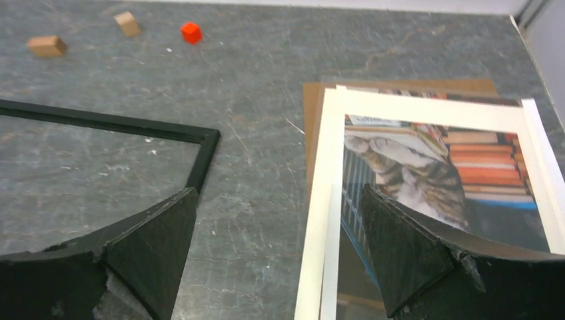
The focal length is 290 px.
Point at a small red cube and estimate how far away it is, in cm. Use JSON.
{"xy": [191, 33], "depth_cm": 52.5}
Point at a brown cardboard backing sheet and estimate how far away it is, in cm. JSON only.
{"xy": [474, 87], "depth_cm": 45.5}
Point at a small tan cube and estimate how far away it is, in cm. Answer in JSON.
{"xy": [48, 46], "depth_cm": 52.2}
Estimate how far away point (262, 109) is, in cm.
45.1
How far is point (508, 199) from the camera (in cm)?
35.9
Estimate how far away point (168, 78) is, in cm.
49.6
